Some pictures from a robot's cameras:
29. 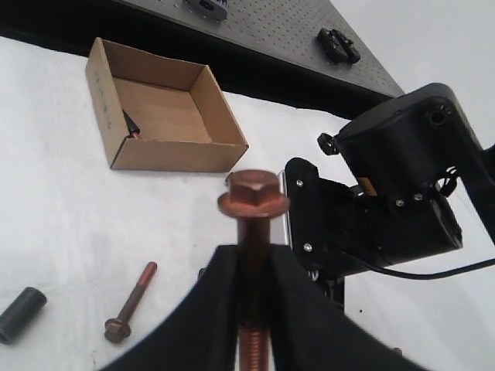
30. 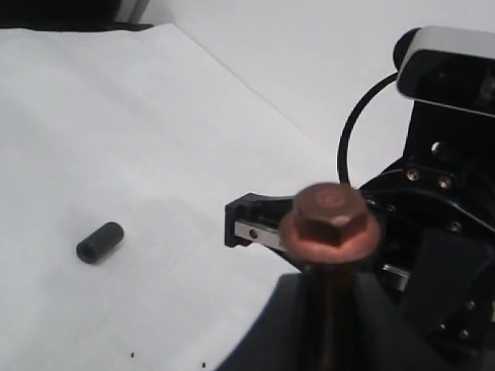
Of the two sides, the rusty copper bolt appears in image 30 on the right.
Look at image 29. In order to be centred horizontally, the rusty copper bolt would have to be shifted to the right.
